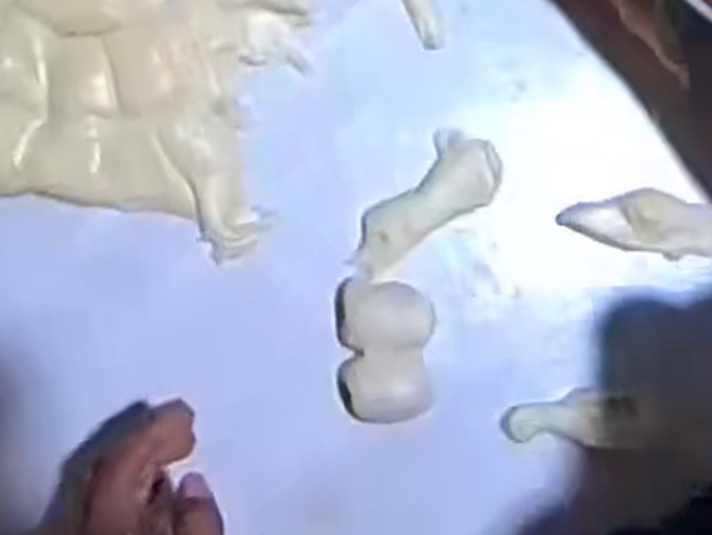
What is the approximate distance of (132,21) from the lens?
1.897 feet

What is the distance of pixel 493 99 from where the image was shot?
1.978 feet

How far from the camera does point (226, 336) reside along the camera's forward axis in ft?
1.96

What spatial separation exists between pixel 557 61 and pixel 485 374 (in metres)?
0.16

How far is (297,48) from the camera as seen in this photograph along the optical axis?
59.1 cm

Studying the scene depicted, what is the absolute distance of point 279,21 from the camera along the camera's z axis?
58.9 centimetres

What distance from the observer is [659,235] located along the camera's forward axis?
1.935 ft

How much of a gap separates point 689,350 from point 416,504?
158 millimetres

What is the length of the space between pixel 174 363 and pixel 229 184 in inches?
3.74

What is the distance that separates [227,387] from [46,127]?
0.16 metres

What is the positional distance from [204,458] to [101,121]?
175 millimetres

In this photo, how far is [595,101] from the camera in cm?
60.5

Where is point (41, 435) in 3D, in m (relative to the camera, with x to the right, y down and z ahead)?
(-0.161, 0.086, 0.608)

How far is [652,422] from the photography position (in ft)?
1.94

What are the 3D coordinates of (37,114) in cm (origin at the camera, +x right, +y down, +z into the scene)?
(-15.7, -7.5, 58.0)

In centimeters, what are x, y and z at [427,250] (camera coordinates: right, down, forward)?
(3.6, -0.9, 59.3)

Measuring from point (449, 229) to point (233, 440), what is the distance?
0.15 m

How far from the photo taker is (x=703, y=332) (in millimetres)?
598
